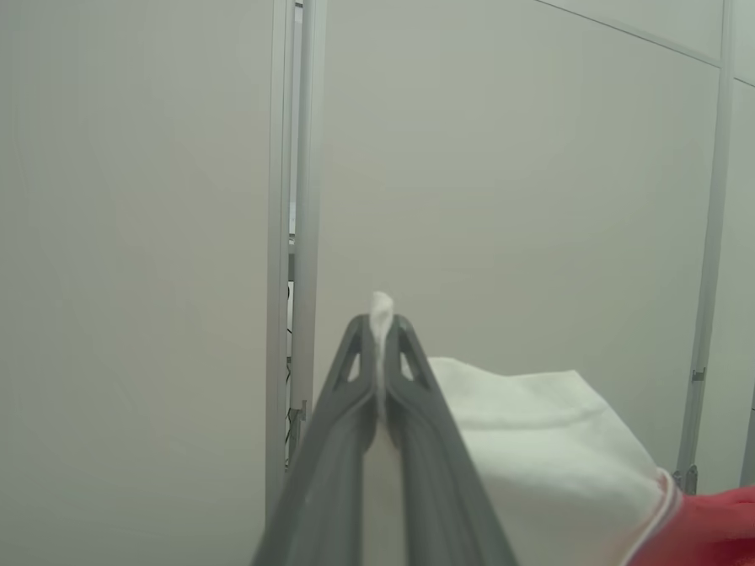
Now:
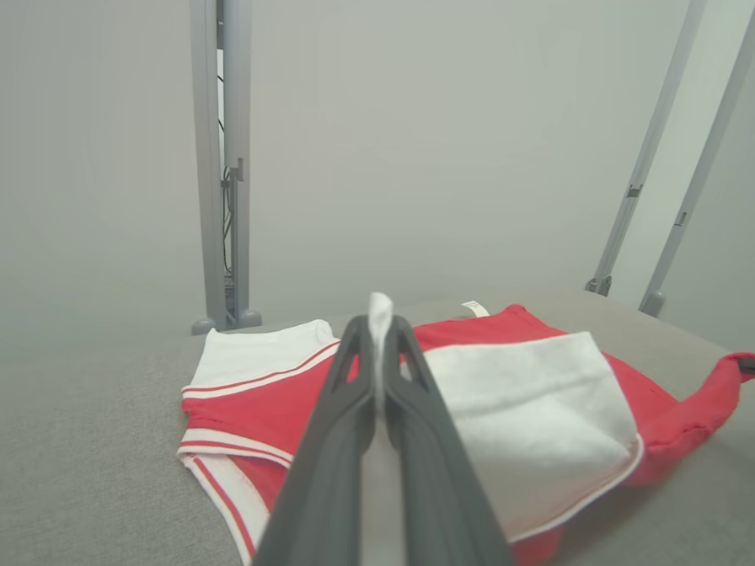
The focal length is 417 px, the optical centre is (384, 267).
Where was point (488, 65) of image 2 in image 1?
[525, 284]
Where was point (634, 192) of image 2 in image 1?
[699, 375]
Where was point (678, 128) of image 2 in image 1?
[729, 309]
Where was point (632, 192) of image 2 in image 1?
[696, 376]
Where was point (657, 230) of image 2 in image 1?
[735, 416]
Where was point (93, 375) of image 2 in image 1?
out of view
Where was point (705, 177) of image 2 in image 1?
out of view
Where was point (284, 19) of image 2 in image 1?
[342, 277]
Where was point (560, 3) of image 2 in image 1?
[585, 223]
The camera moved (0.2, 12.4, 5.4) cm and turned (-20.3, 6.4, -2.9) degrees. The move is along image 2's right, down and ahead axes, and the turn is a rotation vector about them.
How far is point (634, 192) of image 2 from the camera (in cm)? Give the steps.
Same point in image 1: (699, 375)
Lens distortion: too large to triangulate
Estimated depth ≈ 111.9 cm
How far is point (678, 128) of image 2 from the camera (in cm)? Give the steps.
Same point in image 1: (729, 309)
Lens distortion: too large to triangulate
Estimated depth ≈ 103.8 cm
